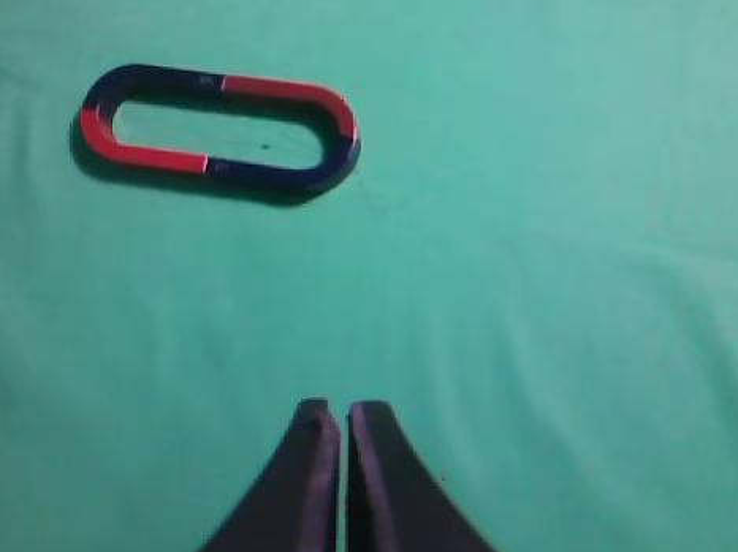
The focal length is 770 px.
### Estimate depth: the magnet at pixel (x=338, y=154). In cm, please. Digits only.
46.1

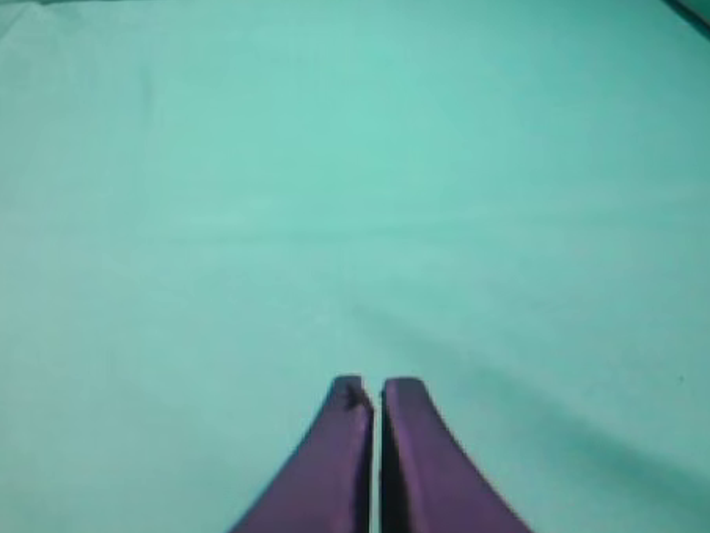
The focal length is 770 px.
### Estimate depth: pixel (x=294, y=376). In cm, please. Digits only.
31.4

